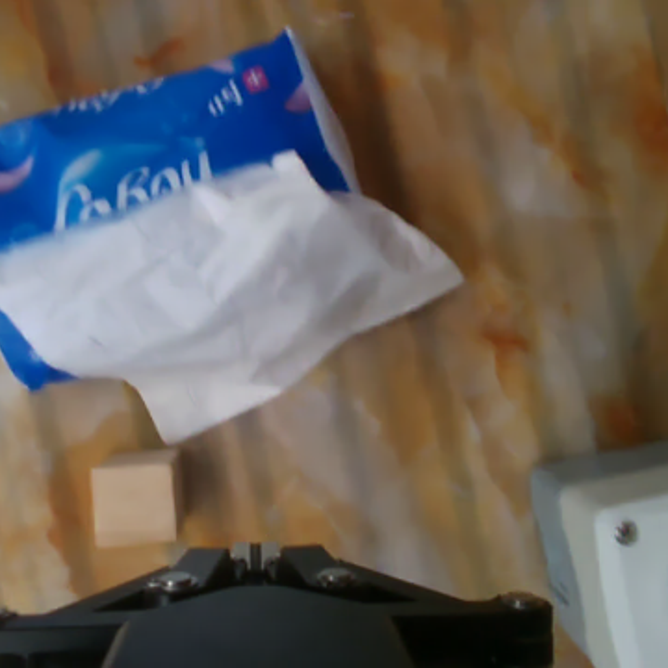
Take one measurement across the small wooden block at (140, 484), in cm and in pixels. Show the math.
Actual span ≈ 3.5 cm
Edges: (139, 451), (144, 543)
Span in the image = √((144 − 139)² + (543 − 451)²) = 92 px
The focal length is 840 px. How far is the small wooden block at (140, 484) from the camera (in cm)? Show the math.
Depth = focal length × actual span / span in the image = 840 × 3.5 / 92 = 32.0 cm
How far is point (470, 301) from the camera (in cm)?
34.1
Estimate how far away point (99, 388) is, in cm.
34.3
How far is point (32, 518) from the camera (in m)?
0.345
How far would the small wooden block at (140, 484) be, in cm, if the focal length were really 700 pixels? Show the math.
Depth = focal length × actual span / span in the image = 700 × 3.5 / 92 = 26.6 cm
